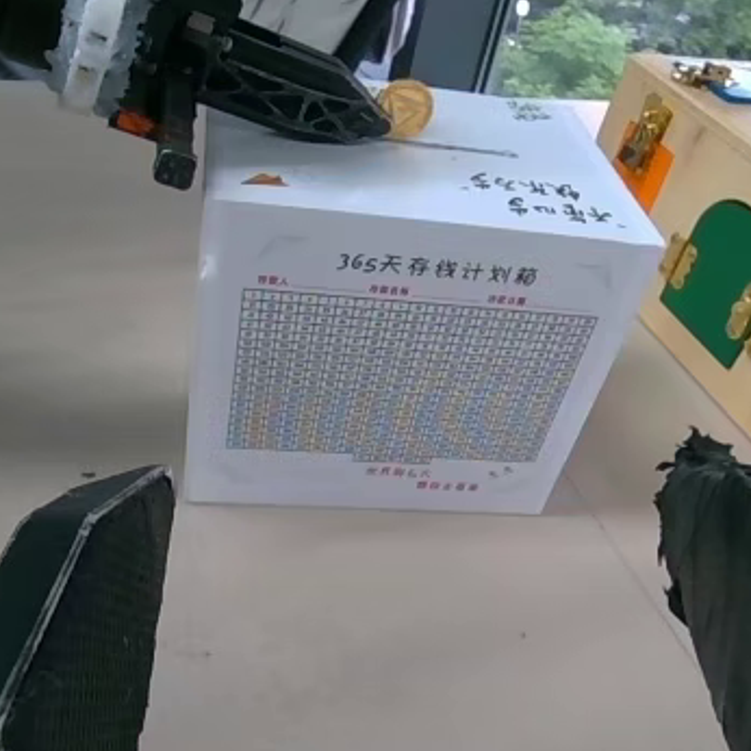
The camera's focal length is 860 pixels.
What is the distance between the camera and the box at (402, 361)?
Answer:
Roughly 321 millimeters
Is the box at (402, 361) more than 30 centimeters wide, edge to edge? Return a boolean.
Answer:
False
